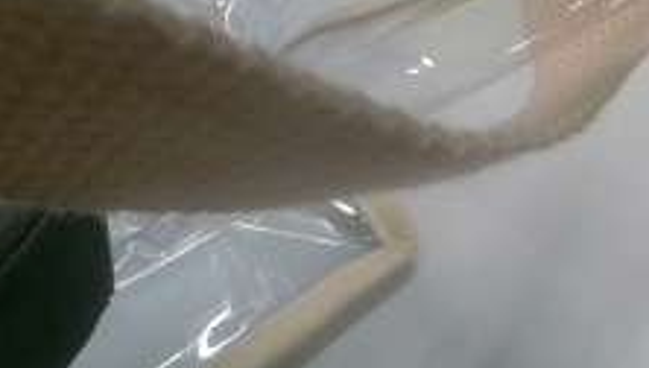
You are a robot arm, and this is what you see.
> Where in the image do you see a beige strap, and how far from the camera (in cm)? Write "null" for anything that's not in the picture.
column 10, row 80, 4 cm
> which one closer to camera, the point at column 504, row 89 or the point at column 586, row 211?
the point at column 586, row 211
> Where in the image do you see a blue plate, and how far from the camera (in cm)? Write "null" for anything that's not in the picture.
null
